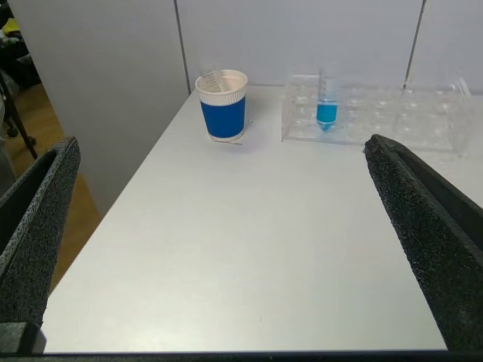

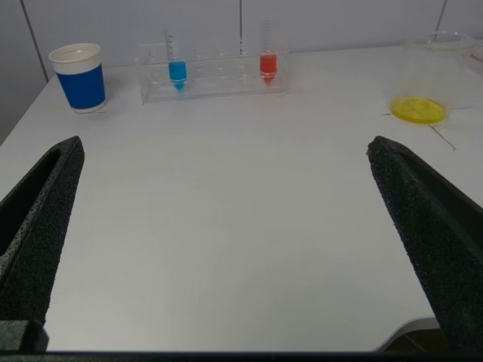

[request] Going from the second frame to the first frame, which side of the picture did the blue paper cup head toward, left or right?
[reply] right
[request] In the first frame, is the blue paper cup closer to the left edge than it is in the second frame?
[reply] no
